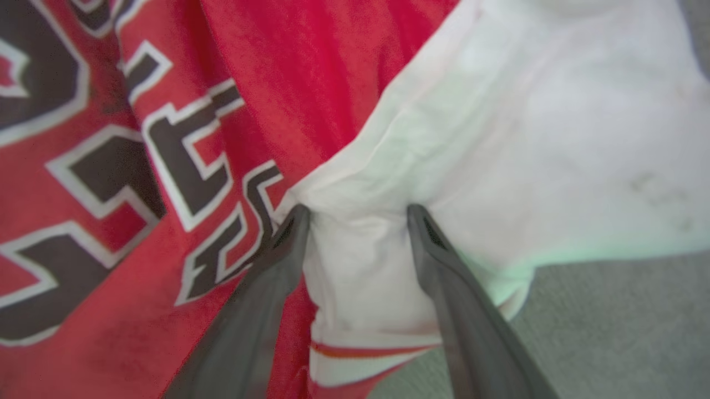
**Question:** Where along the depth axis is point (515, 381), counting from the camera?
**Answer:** 0.052 m

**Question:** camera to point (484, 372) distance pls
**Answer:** 0.055 m

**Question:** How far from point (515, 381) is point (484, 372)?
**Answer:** 0.006 m

